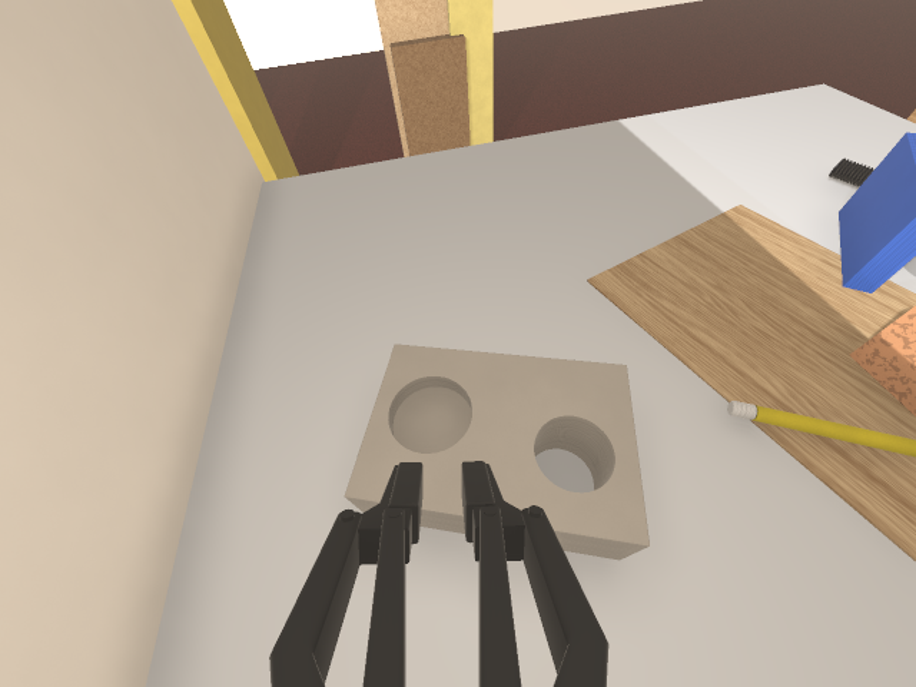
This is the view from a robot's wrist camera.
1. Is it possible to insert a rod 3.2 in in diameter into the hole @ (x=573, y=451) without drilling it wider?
No.
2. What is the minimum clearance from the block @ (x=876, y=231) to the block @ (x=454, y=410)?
Approximately 9.6 in.
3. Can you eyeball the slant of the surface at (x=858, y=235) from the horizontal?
Approximately 90 deg.
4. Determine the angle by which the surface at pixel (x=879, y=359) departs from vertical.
Approximately 0 deg.
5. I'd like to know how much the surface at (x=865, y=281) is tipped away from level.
Approximately 90 deg.
